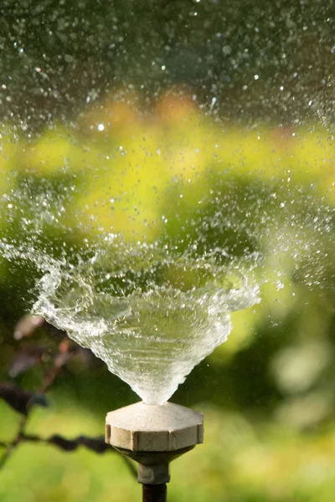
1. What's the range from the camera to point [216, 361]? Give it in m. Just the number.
0.741
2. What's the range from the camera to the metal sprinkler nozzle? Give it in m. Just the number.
0.501
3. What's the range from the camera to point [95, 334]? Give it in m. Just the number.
0.552
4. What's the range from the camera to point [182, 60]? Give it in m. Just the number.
0.613
